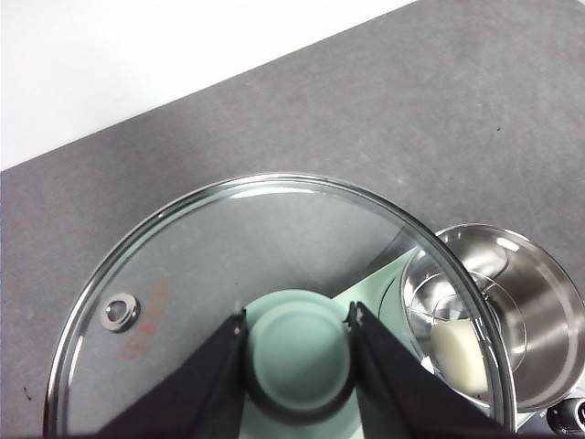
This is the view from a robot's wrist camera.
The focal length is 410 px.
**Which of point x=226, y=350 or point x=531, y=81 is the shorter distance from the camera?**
point x=226, y=350

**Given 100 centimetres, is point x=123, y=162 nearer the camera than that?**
yes

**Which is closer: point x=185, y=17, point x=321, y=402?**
point x=321, y=402

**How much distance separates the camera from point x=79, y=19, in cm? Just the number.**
43.2

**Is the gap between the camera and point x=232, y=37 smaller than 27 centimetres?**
no

